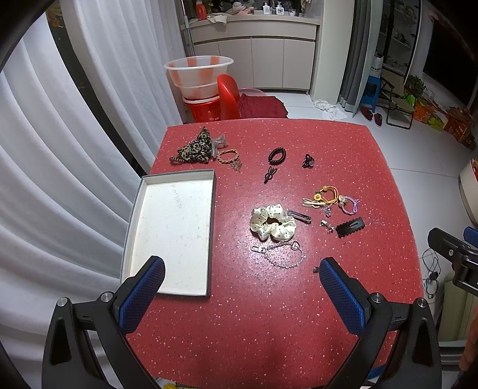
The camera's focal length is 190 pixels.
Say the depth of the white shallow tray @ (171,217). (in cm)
42.6 cm

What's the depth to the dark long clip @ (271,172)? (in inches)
18.3 in

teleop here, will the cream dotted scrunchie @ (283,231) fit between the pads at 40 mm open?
no

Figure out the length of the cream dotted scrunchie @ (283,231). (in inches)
3.9 in

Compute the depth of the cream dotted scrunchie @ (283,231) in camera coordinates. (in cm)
37.0 cm

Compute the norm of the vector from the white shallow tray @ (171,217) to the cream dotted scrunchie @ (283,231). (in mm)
259 mm

